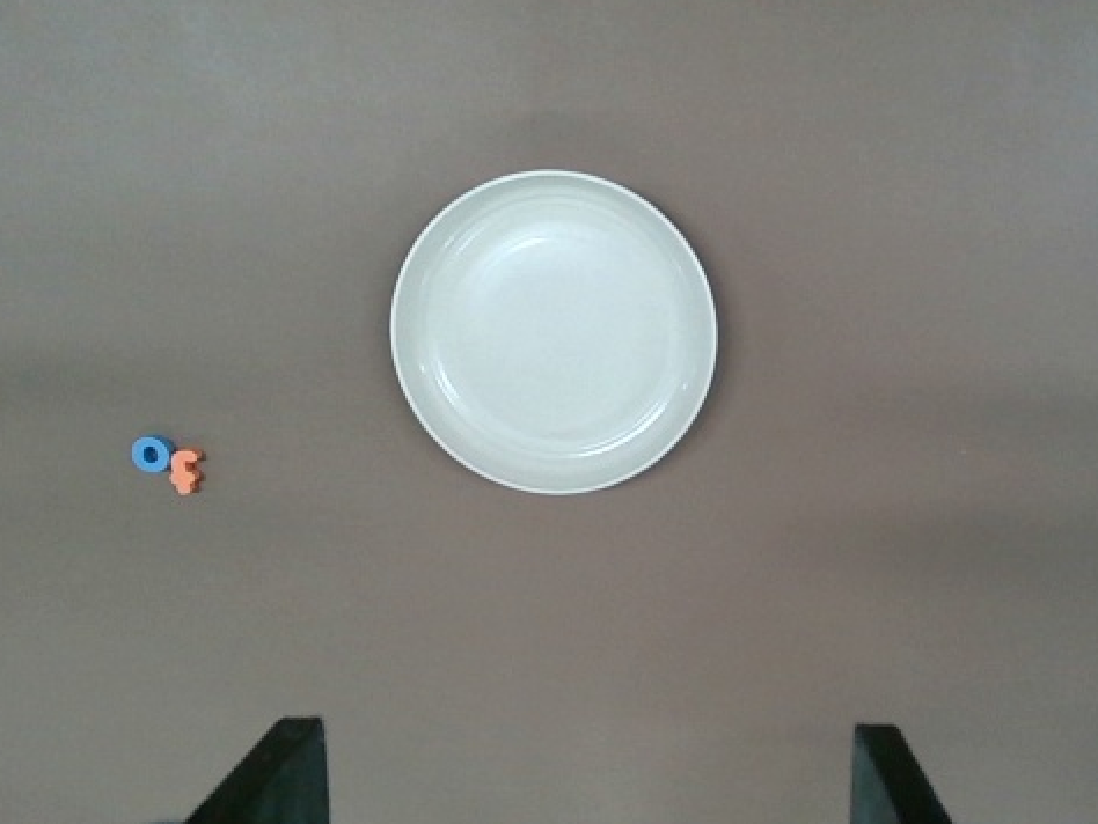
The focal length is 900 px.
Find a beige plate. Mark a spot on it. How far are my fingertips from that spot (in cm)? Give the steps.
Where the fingertips would meet: at (597, 744), depth ≈ 16.4 cm
Beige plate: at (554, 332), depth ≈ 56.5 cm
Ahead = object depth - fingertip depth = 56.5 - 16.4 = 40.1 cm
Right of the fingertips ≈ -5.3 cm
Down from the fingertips ≈ -11.4 cm
Distance = √(ahead² + right² + down²) = √(40.1² + (-5.3)² + (-11.4)²) = 42.0 cm
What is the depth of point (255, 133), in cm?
54.5
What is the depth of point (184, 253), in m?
0.564
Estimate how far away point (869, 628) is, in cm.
61.2
